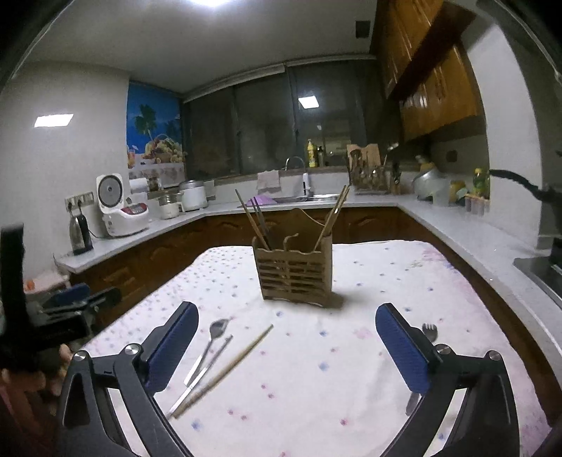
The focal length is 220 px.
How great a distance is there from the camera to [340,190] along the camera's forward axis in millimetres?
1827

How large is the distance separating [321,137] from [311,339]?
197.7cm

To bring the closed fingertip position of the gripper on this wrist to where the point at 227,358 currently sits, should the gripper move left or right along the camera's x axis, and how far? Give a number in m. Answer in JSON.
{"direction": "left", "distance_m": 0.092}

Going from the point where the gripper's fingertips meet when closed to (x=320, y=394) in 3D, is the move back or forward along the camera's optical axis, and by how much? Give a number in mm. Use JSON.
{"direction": "forward", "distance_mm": 90}

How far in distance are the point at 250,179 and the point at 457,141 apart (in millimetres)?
1870

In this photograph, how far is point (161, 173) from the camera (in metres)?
1.938

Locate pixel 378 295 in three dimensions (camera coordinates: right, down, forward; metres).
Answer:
(0.194, 0.113, 0.414)

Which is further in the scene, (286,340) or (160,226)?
(160,226)

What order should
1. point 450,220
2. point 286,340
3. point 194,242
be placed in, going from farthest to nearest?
point 194,242, point 450,220, point 286,340

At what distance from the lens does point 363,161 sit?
5.109 ft

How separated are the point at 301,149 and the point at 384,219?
44.26 inches

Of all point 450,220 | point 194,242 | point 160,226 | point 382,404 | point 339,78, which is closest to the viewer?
point 382,404

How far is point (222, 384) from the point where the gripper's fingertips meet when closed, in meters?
0.217

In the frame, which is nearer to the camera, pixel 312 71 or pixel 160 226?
pixel 160 226

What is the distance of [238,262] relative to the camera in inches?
26.68

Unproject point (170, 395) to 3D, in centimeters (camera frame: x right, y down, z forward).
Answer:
(-16.0, 21.5, 21.3)

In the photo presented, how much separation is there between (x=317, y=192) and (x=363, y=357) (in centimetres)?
173.5

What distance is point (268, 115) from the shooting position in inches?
77.81

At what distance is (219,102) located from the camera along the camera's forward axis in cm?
203.8

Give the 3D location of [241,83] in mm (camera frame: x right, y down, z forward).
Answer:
(-489, -1760, 1920)

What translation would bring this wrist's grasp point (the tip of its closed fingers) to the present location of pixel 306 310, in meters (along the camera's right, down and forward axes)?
(0.039, 0.098, 0.273)

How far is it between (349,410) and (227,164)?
239.7 cm

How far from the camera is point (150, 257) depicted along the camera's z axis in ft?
3.642

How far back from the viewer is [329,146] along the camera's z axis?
6.217 feet

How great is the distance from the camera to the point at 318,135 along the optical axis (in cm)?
190.0

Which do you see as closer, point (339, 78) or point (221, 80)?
point (339, 78)

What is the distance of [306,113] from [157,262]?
1849mm
